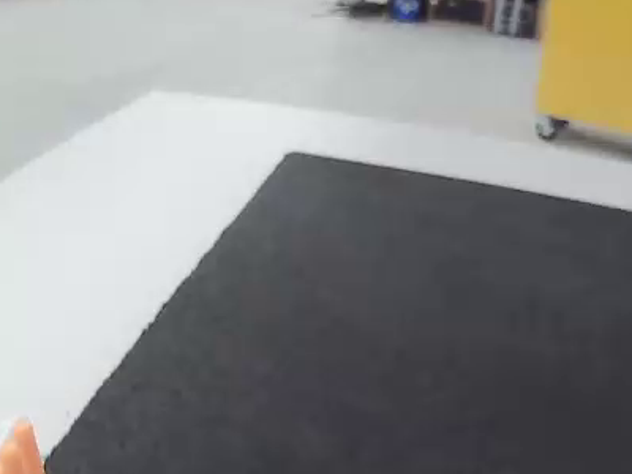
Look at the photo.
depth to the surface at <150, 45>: 522.2 centimetres
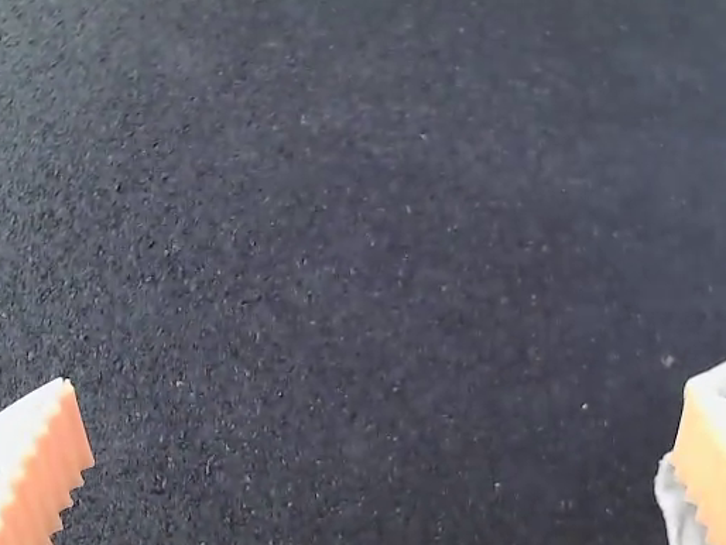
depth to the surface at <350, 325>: 22.8 centimetres
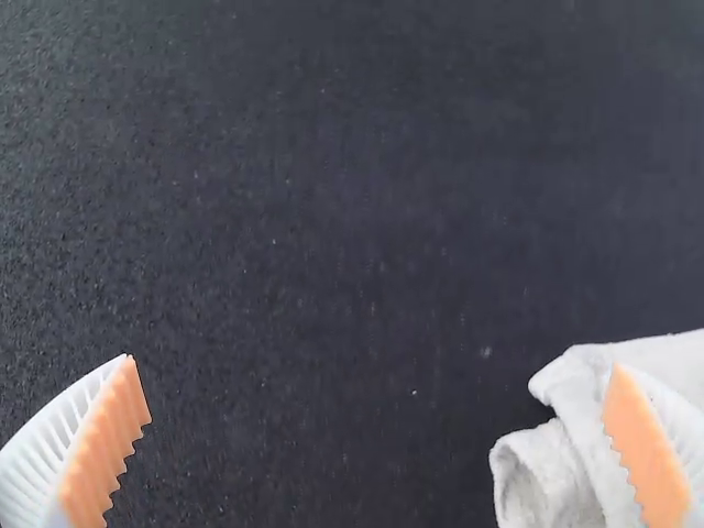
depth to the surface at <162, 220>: 24.0 centimetres
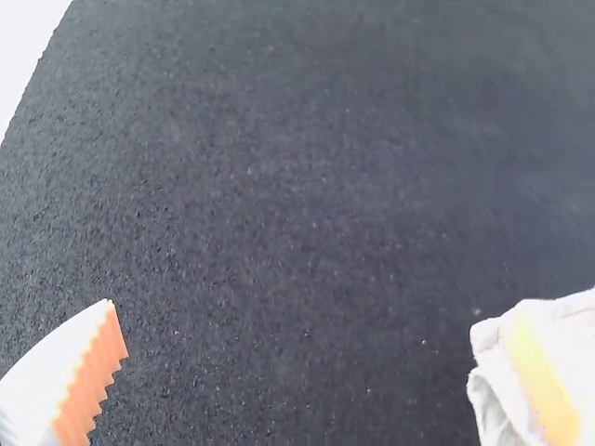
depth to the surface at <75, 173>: 26.3 centimetres
